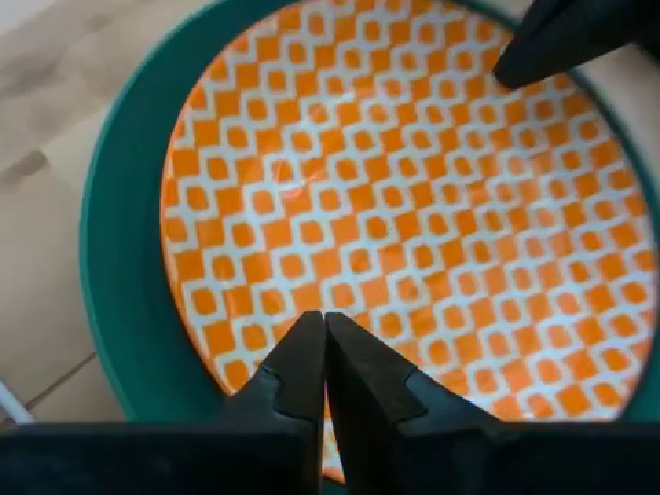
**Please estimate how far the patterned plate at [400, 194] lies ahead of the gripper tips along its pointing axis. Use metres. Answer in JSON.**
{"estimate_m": 0.106}

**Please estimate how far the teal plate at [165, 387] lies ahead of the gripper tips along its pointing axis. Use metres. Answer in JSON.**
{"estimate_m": 0.028}

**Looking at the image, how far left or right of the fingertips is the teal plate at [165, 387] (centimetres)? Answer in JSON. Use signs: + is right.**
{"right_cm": -5.0}

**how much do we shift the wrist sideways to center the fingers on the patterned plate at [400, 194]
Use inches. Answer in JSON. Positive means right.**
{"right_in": 1.7}

